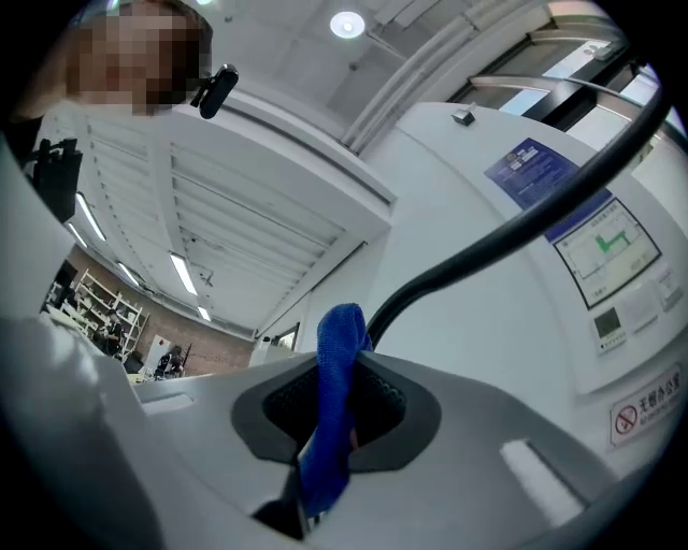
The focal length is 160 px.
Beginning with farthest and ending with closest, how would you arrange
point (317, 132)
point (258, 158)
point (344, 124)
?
1. point (344, 124)
2. point (317, 132)
3. point (258, 158)

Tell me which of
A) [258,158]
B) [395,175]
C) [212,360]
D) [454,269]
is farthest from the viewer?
[212,360]

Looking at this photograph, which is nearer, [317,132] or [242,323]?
[317,132]

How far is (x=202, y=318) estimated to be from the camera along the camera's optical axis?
12.944 feet

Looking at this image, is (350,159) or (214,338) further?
(214,338)

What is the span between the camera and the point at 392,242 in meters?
0.99

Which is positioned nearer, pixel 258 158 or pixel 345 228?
pixel 258 158

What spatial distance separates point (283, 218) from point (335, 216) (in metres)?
0.62

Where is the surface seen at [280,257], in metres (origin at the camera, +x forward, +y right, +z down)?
(1.837, -0.759, -0.180)

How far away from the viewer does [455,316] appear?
1.622 ft

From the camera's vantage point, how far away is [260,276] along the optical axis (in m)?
2.22

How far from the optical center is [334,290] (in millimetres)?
1418

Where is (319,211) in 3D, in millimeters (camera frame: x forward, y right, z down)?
(1029, -162, -407)

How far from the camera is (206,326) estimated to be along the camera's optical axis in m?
4.09

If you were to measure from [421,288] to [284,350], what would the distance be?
850mm

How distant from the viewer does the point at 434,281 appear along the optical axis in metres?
0.14

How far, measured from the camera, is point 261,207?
1304 millimetres

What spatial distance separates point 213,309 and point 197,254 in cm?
280.5

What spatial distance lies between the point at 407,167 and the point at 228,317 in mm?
5430

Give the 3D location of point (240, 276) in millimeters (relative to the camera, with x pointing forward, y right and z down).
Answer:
(2264, -1611, 65)

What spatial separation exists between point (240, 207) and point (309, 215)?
0.67 meters

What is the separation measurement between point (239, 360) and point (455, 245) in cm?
616.0

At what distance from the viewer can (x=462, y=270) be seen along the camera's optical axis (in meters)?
0.12
